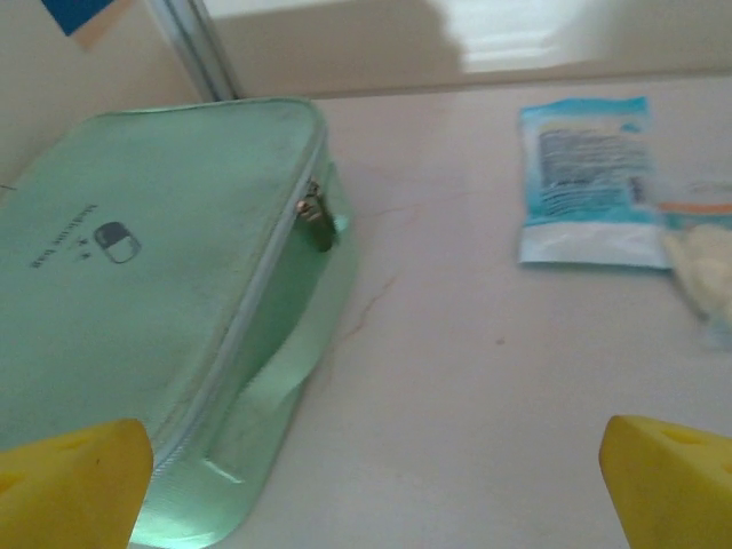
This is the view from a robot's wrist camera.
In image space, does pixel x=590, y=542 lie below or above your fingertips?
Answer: In the image, pixel x=590, y=542 is below the fingertips.
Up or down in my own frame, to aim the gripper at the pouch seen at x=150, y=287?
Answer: Move down.
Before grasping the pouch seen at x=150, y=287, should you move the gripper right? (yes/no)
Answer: No
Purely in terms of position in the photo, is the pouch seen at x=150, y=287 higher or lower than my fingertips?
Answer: The pouch seen at x=150, y=287 is higher in the photo.
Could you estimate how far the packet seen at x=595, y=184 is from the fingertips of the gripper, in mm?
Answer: Distance is 262 mm.
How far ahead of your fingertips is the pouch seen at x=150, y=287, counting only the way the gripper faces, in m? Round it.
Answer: I'd say 0.12 m.
